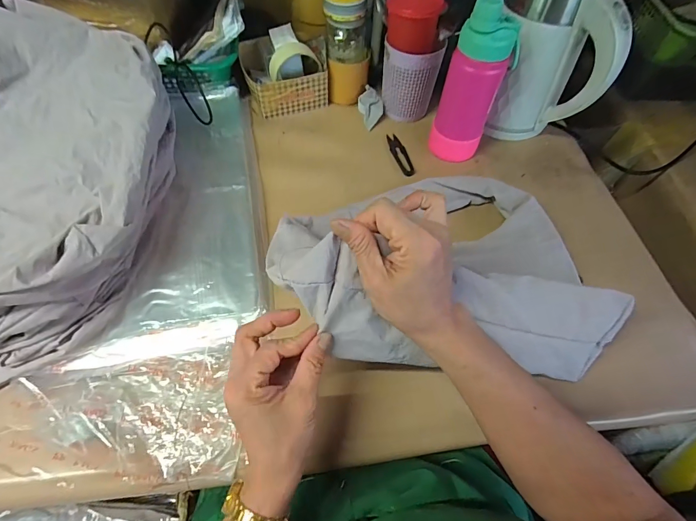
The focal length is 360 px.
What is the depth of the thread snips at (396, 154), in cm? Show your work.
Edges: (387, 134), (411, 176)
Real size ≈ 7.8 cm
Size in pixels = √((411 - 387)² + (176 - 134)²) = 48 px
Distance from the camera = focal length × real size / size in pixels = 360 × 7.8 / 48 = 58.5 cm
